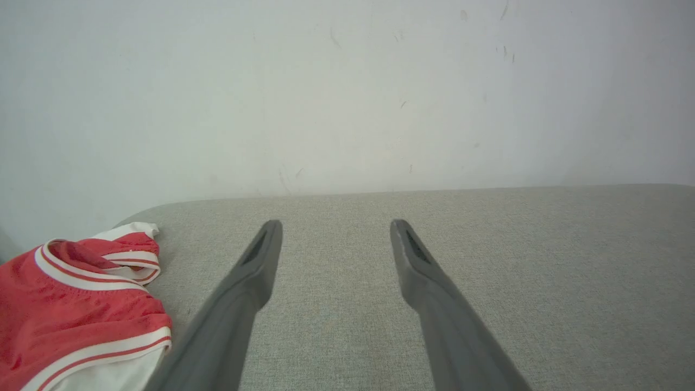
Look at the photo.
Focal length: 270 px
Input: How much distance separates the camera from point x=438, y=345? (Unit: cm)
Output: 6.2 centimetres
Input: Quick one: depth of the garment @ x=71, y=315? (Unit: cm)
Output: 21.5 centimetres
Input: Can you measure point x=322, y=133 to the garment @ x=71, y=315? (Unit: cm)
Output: 41.1 centimetres
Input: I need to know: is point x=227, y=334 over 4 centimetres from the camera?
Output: Yes
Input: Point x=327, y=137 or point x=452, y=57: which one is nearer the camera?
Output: Point x=452, y=57
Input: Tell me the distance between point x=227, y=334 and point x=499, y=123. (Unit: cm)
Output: 57.9 centimetres
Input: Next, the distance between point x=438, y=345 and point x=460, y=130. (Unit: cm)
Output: 52.0 centimetres
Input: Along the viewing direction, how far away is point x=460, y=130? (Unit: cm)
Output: 51.7 centimetres
